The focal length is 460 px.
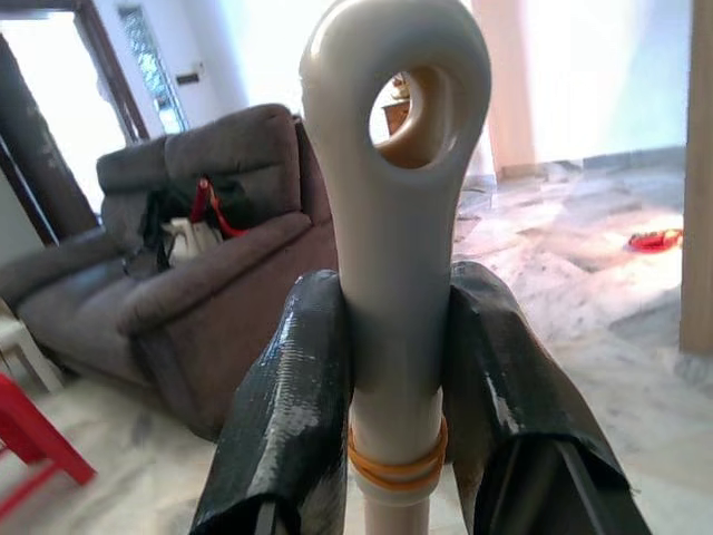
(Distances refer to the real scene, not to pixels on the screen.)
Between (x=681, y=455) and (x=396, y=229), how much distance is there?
110.1 centimetres

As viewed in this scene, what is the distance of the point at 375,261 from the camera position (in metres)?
0.075

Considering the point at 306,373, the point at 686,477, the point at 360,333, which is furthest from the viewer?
the point at 686,477

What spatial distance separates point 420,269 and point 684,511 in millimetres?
1043

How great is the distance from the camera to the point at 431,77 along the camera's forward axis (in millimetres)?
67

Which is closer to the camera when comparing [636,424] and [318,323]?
[318,323]

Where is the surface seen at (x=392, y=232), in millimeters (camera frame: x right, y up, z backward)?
(5, 6, -71)

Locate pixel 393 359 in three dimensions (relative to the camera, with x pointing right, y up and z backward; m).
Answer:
(0.006, -0.017, -0.084)

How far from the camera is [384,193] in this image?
0.221 ft

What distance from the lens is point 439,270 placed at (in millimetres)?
78

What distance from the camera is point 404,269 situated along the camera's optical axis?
7.4 cm

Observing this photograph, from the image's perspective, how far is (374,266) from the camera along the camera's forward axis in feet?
0.249

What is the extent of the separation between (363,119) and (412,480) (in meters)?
0.078

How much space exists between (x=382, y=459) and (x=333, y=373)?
4.5cm

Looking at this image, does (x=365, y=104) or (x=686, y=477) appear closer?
(x=365, y=104)

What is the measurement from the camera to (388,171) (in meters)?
0.065

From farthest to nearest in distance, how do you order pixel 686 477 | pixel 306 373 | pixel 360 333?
1. pixel 686 477
2. pixel 360 333
3. pixel 306 373

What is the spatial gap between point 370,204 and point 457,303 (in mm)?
26

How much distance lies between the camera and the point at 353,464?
3.98 inches

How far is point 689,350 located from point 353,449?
4.265 ft

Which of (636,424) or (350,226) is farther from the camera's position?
(636,424)

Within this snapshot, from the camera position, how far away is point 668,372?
3.500 ft

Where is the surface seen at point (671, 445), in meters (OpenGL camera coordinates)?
(0.630, -0.358, -0.909)
